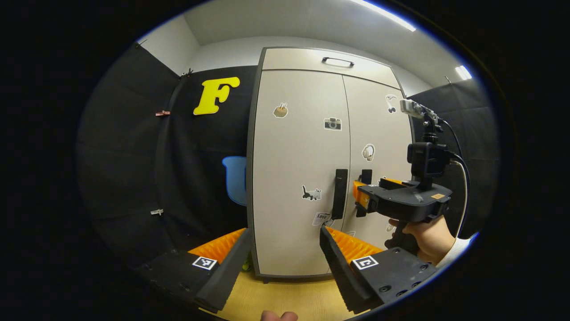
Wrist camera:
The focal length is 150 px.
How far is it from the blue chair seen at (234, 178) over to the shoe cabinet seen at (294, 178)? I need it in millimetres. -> 488 millimetres
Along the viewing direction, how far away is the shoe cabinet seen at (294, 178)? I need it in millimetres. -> 360 millimetres
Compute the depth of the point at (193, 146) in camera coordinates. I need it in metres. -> 0.72 metres
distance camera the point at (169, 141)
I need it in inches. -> 27 inches
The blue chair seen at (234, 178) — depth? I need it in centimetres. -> 74 centimetres
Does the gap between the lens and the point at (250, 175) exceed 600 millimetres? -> no
